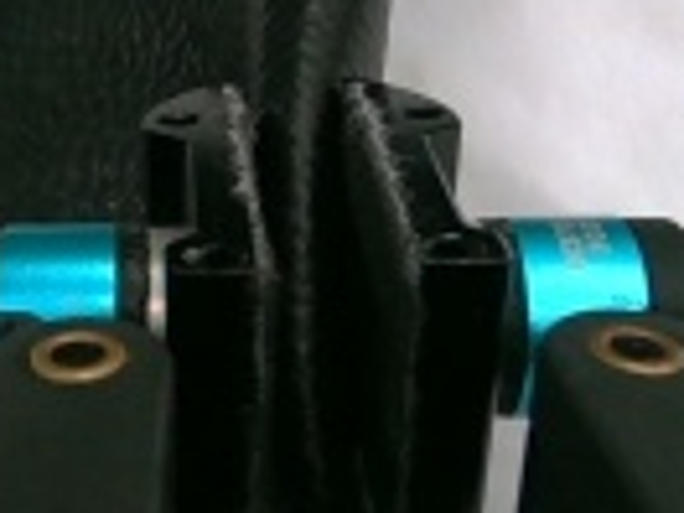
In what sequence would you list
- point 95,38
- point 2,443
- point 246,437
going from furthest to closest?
point 95,38, point 246,437, point 2,443

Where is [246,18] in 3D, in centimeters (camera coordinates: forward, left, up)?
(12.1, 1.1, 2.6)

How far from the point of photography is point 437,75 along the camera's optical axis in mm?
141

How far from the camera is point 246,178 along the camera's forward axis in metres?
0.099

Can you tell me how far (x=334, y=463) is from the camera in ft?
0.321

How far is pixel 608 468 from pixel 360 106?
4.8cm

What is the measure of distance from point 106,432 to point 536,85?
0.280 feet

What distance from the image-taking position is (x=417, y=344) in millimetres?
86

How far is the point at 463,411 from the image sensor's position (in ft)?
0.291

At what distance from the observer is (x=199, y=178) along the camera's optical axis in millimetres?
100

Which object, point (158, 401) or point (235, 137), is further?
point (235, 137)

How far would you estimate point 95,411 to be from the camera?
0.227 feet

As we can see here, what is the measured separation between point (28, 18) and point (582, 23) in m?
0.068

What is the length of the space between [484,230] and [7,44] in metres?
0.073

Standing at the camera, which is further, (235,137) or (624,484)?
(235,137)

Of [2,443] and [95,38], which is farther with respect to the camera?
[95,38]

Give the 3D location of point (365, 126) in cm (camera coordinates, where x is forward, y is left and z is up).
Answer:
(10.3, -0.2, 1.2)

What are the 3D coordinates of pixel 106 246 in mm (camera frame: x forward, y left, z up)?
(88, 19, 1)

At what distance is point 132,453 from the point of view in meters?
0.065

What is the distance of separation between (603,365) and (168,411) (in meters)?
0.029

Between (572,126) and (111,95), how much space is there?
0.053 m

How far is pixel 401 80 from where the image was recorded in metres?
0.142

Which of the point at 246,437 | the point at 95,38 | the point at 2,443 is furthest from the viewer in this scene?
the point at 95,38
